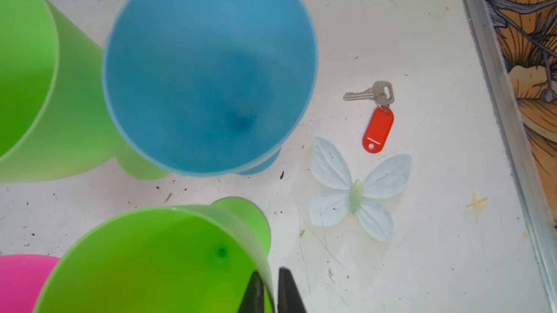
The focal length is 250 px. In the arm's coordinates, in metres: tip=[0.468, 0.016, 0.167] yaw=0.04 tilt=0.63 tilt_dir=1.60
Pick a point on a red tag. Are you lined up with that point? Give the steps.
Red tag: at (383, 119)
Spot straight below the gripper: (272, 280)
Gap right in the image ~ 0.117 m
Gap up in the image ~ 0.096 m
Image right, in the arm's axes = (cos(yaw), sin(yaw)) = (cos(0.04), sin(0.04)) = (0.999, 0.040)
Image up, in the arm's axes = (-sin(yaw), cos(yaw)) = (-0.040, 0.999)
Move = gap right * image right + gap up * image up = 0.117 * (0.999, 0.040) + 0.096 * (-0.040, 0.999) = (0.113, 0.101) m
Target = tip + move = (0.468, 0.016) + (0.113, 0.101) = (0.581, 0.117) m
Distance to move = sqrt(0.113**2 + 0.101**2) = 0.152 m
Lined up (within 0.02 m)? 0.152 >= 0.02, so no
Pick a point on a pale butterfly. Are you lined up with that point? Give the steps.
Pale butterfly: at (350, 196)
Spot straight below the gripper: (272, 280)
Gap right in the image ~ 0.080 m
Gap up in the image ~ 0.022 m
Image right, in the arm's axes = (cos(yaw), sin(yaw)) = (cos(0.04), sin(0.04)) = (0.999, 0.040)
Image up, in the arm's axes = (-sin(yaw), cos(yaw)) = (-0.040, 0.999)
Move = gap right * image right + gap up * image up = 0.080 * (0.999, 0.040) + 0.022 * (-0.040, 0.999) = (0.079, 0.025) m
Target = tip + move = (0.468, 0.016) + (0.079, 0.025) = (0.547, 0.041) m
Distance to move = sqrt(0.079**2 + 0.025**2) = 0.083 m
Lined up (within 0.02 m)? 0.083 >= 0.02, so no
